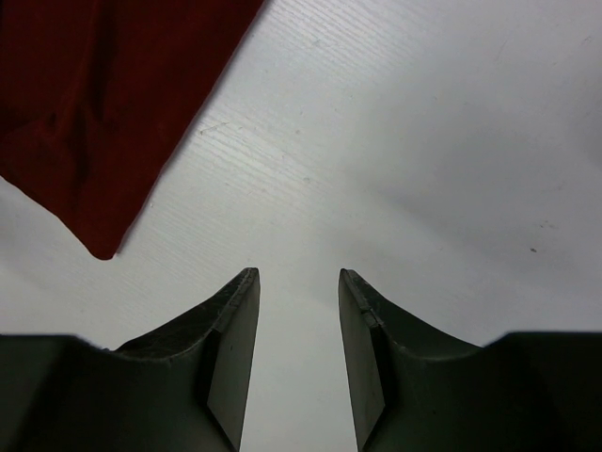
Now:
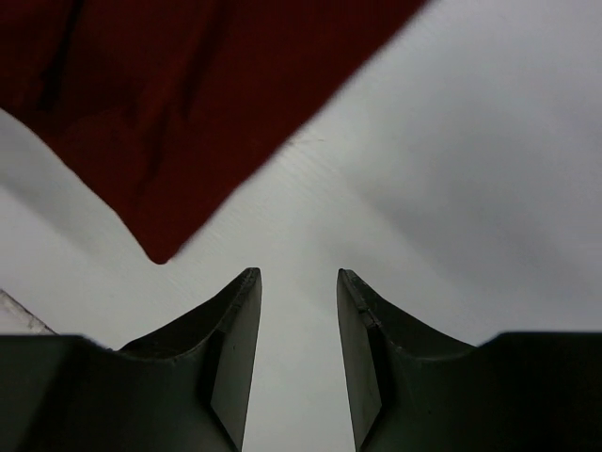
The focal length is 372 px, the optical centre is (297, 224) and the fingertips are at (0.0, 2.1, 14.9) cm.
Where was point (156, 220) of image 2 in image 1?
[94, 218]
